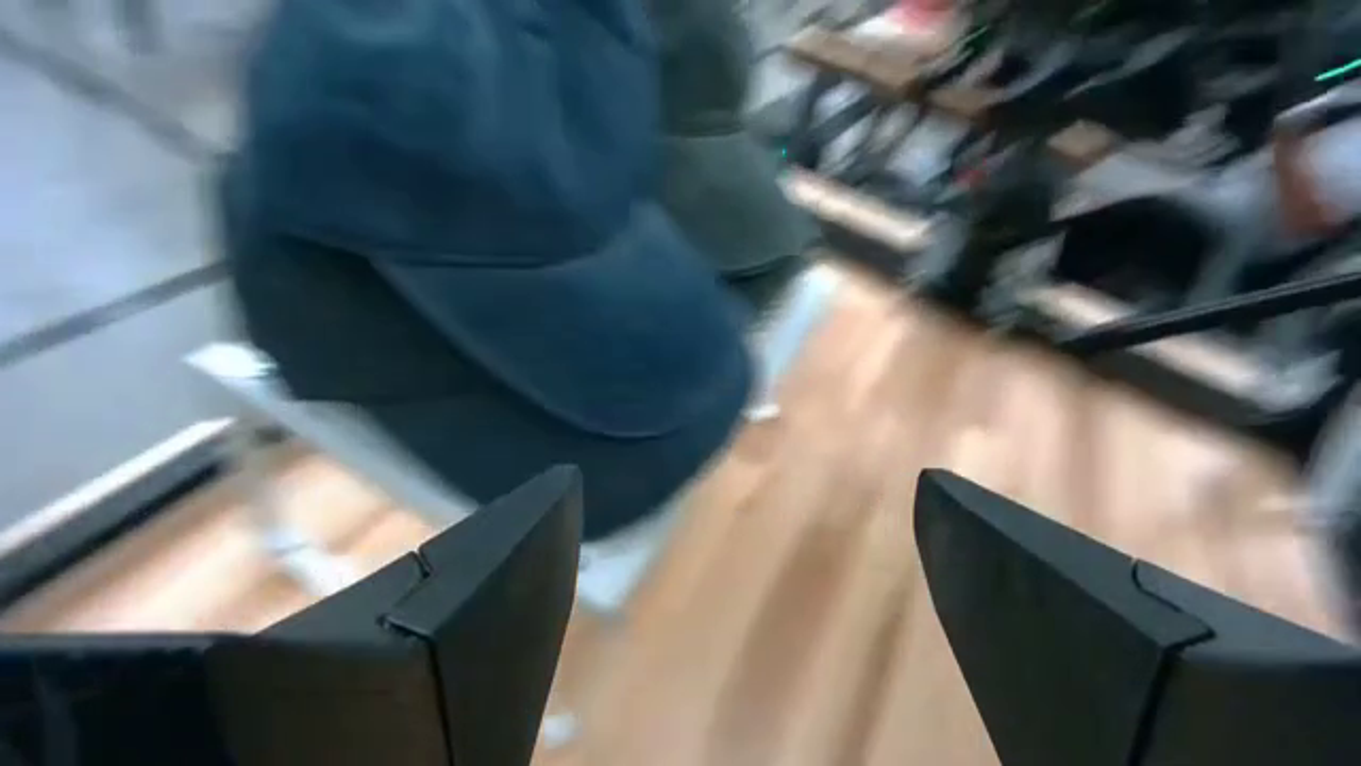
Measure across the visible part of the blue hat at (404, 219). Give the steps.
Real span ≈ 14.9 cm
Edge pixels: (258, 219), (666, 219)
Apparent span = 666 − 258 = 408 px
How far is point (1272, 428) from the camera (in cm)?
70.7
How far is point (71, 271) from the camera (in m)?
1.697
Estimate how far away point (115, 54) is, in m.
2.525
